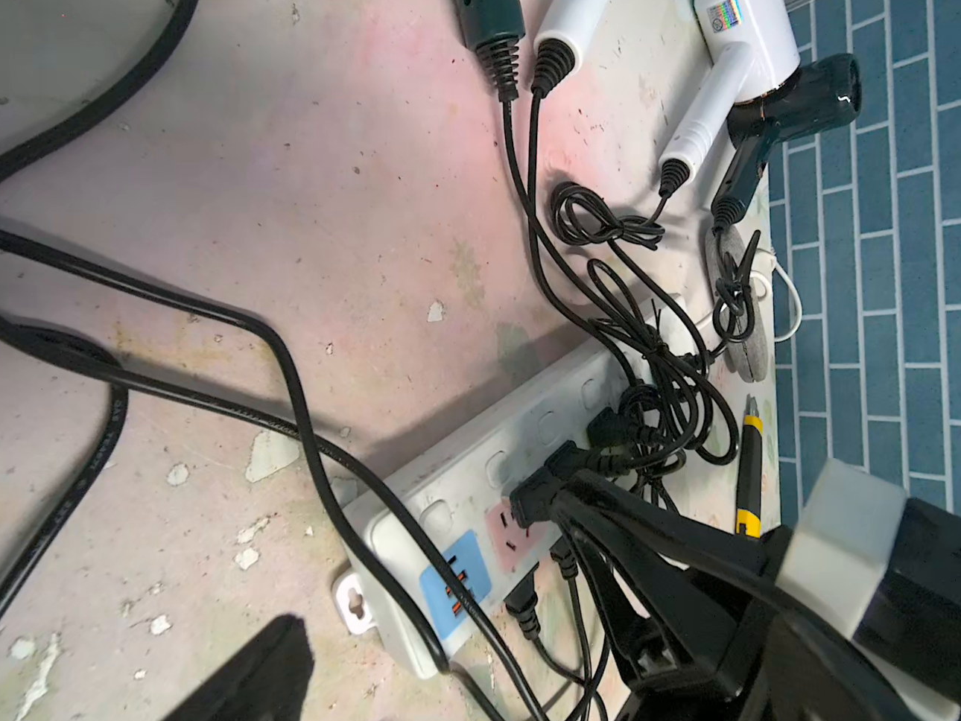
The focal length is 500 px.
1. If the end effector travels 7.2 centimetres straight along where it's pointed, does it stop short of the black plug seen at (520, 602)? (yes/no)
yes
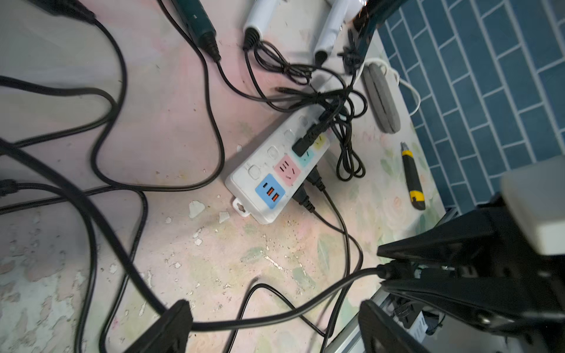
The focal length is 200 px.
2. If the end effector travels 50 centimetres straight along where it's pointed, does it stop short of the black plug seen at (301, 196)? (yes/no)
no
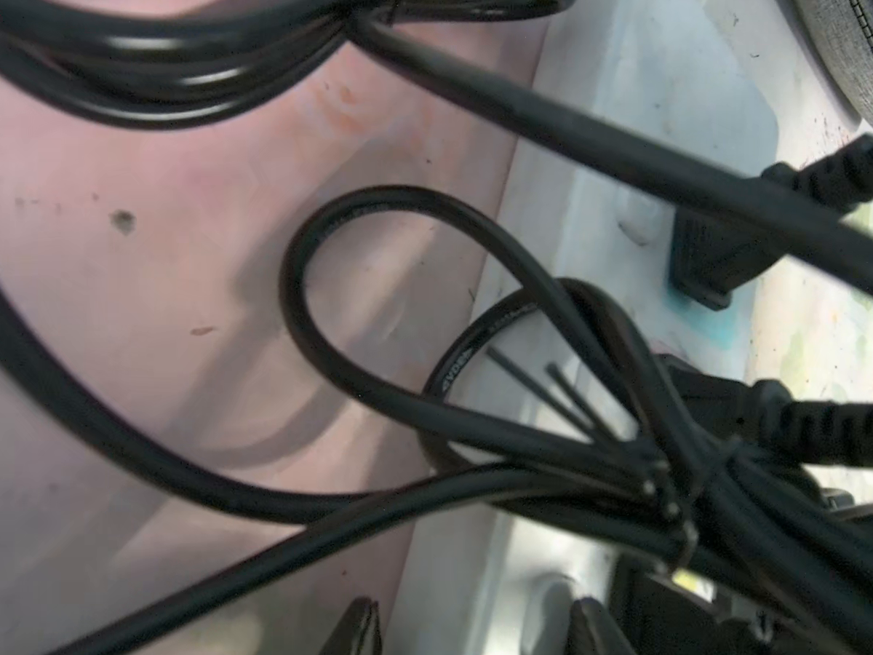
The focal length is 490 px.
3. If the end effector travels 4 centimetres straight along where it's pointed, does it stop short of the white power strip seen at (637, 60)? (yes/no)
yes
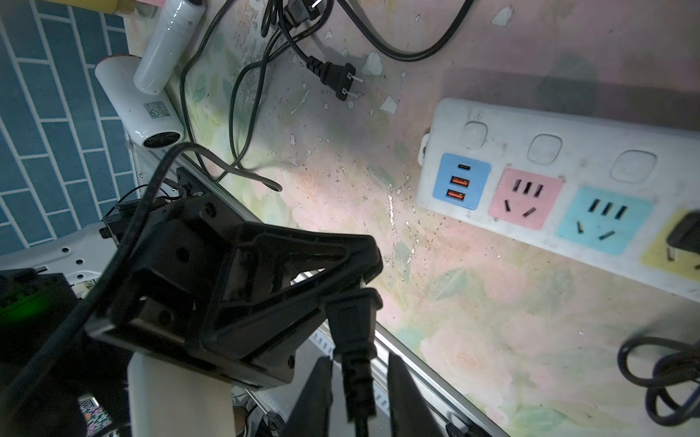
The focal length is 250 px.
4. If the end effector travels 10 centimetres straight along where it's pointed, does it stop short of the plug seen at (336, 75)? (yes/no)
yes
